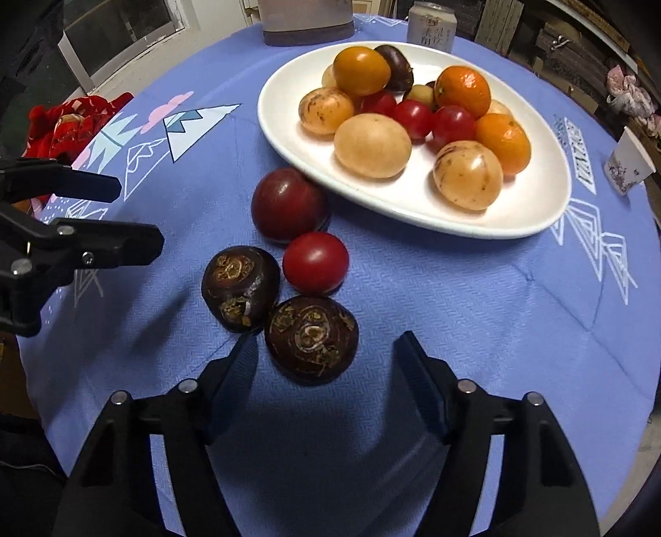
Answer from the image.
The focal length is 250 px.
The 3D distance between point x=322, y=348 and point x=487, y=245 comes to 118 mm.
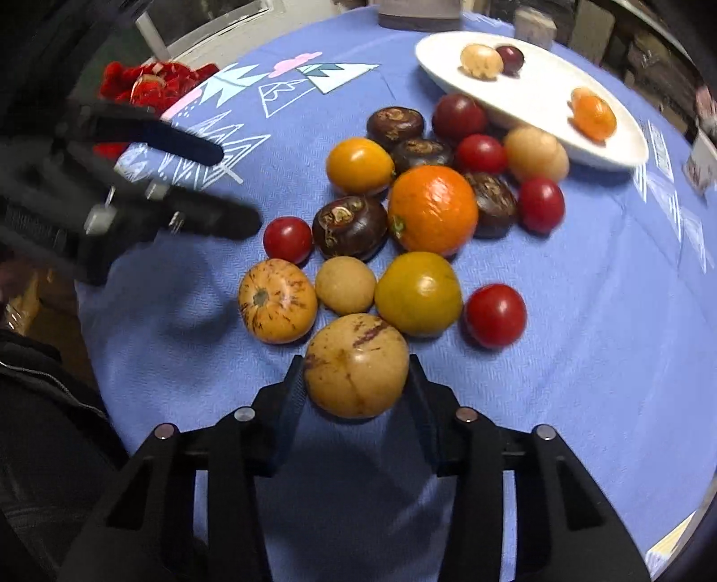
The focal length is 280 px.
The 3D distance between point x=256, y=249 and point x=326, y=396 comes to 104 mm.
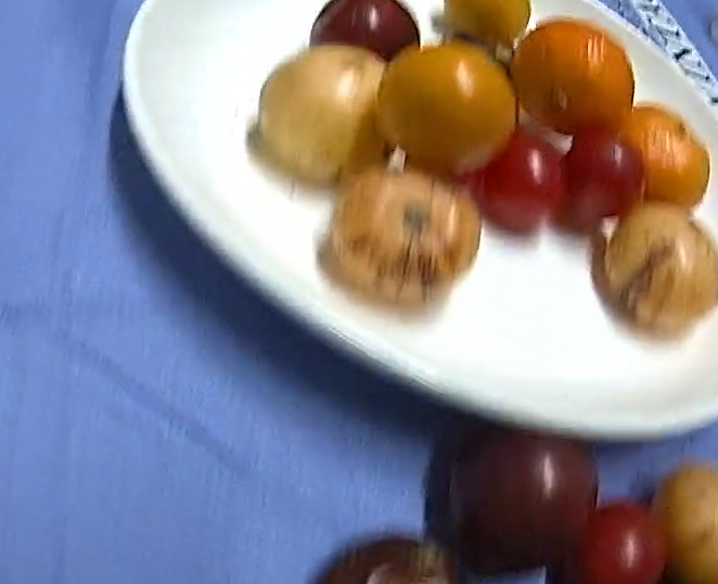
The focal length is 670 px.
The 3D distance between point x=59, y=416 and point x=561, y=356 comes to 150 mm.
